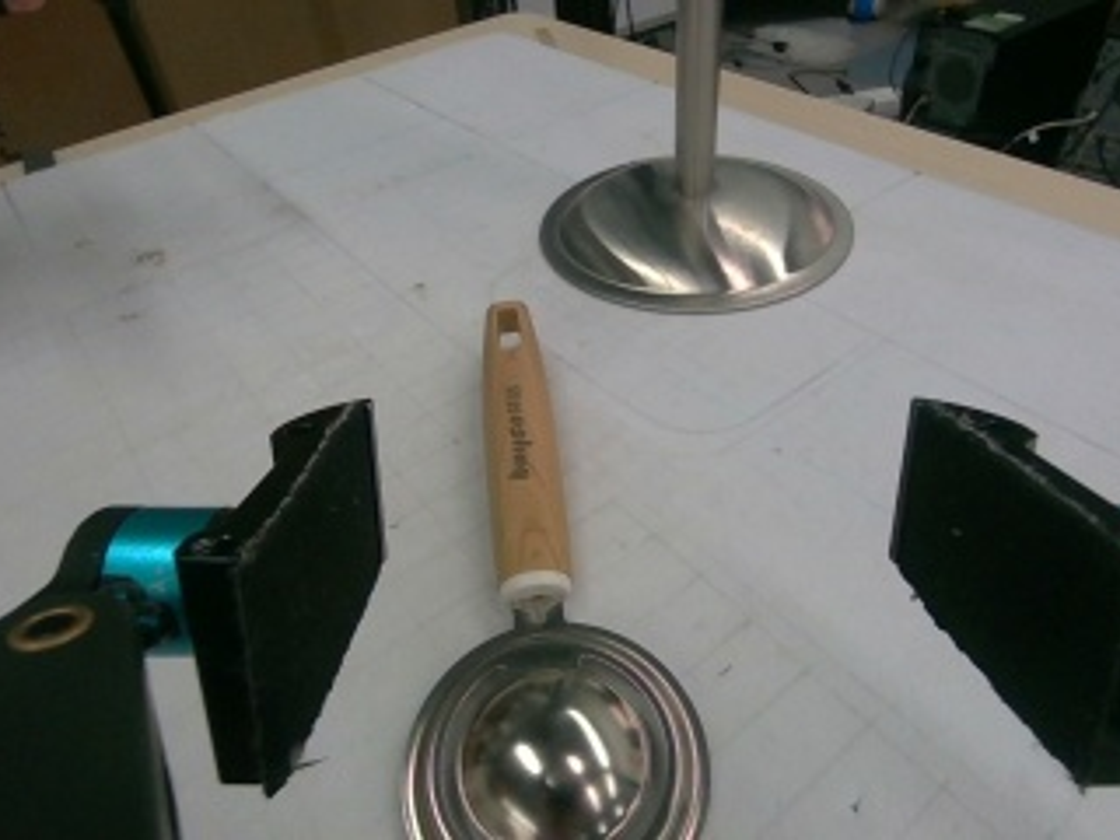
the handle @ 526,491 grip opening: 0.021 meters.
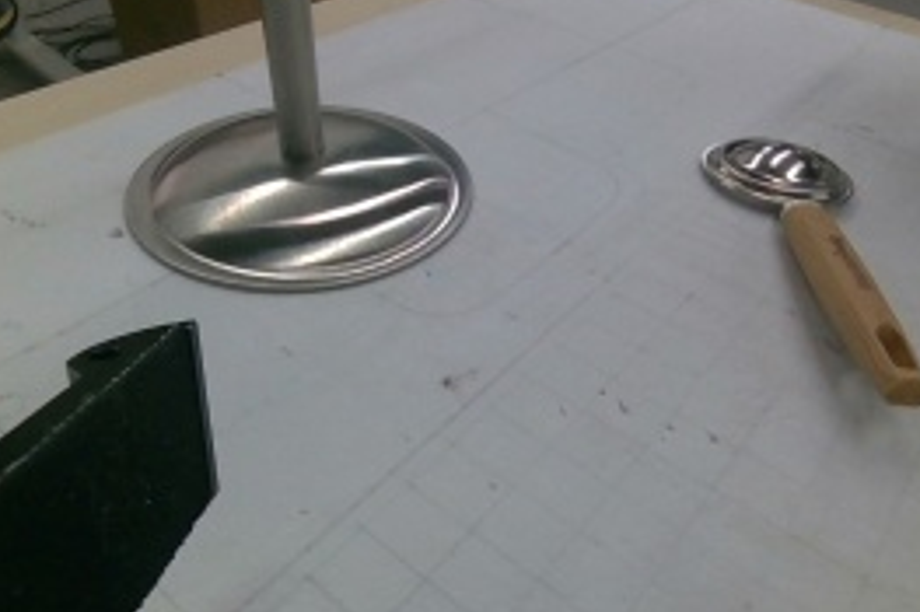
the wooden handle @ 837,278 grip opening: 0.019 meters.
